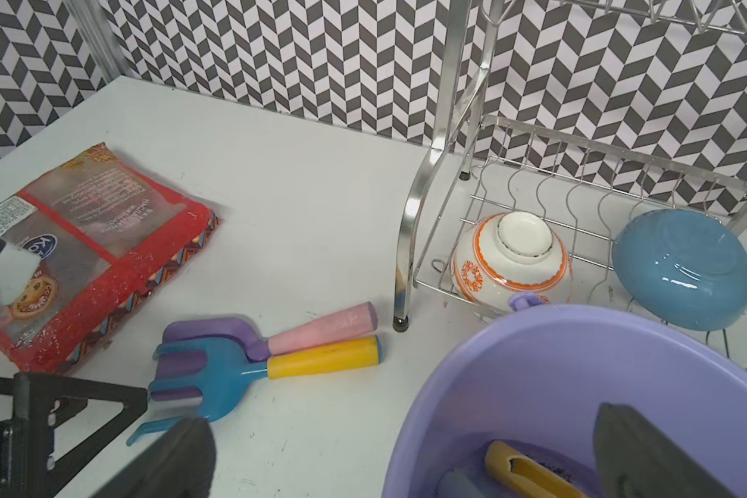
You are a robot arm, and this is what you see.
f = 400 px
Input: The yellow spade would linger in the frame longest under a pan in which direction, right or left?
Output: right
Input: Which side should I shove the blue bowl seen at column 683, row 267 from, left or right, so it slides out of the frame across the closer side edge?
Output: left
Input: Which way should the gripper move sideways to bump into the yellow spade, left or right, from the camera's view?
Output: right
Input: Nudging the lavender bucket seen at column 550, row 363 so it sits nearer the image's vertical centre line means moving it which way, right or left?
Output: left
